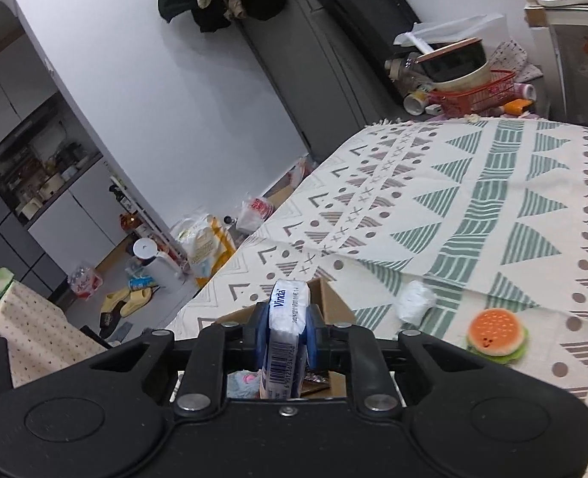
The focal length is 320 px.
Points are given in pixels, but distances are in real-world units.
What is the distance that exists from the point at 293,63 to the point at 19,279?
2.954 m

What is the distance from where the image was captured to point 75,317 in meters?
1.985

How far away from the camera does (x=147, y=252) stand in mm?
1453

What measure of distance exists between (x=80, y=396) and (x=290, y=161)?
182.3cm

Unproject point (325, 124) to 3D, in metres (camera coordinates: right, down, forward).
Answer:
(0.171, -0.606, 1.617)

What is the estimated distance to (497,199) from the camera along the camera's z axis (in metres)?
0.394

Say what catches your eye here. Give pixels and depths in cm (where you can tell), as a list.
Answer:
- burger plush (497, 337): 23.6 cm
- blue Vinda tissue pack (286, 324): 11.7 cm
- box (333, 300)
- white soft wad (415, 300): 32.2 cm

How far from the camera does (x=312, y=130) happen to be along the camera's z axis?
1724mm

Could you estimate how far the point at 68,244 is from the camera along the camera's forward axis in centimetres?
209.4

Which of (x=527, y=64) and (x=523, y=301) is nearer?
(x=523, y=301)

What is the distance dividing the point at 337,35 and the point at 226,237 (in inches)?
38.03

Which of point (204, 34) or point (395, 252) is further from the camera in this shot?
point (204, 34)

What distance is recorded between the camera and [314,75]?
4.611ft

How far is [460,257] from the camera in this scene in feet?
1.159

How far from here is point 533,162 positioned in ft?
1.267

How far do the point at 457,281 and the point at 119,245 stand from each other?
261.0cm

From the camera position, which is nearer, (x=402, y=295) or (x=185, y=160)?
(x=402, y=295)

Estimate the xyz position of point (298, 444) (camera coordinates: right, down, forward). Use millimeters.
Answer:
(1, 35, 47)
